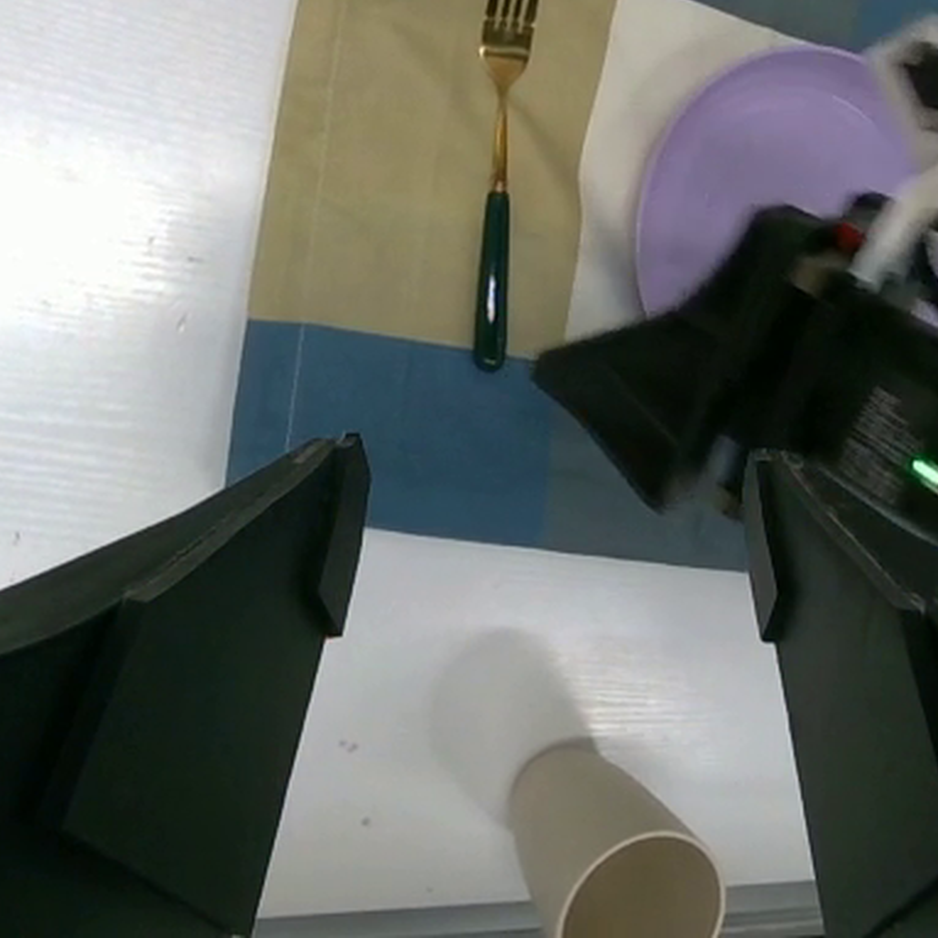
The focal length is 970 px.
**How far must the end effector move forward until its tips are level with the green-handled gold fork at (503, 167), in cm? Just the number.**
27.1

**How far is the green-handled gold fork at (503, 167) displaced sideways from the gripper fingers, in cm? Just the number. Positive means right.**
-3.6

